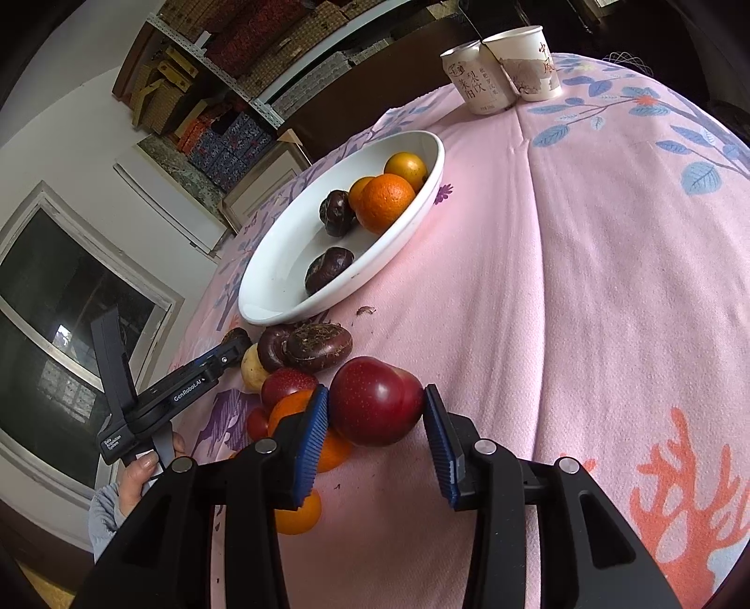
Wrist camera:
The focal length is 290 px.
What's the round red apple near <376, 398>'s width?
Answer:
0.038 m
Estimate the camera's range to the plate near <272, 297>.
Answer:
0.285 m
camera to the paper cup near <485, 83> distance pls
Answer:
0.219 m
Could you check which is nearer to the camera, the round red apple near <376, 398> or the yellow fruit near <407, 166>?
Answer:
the round red apple
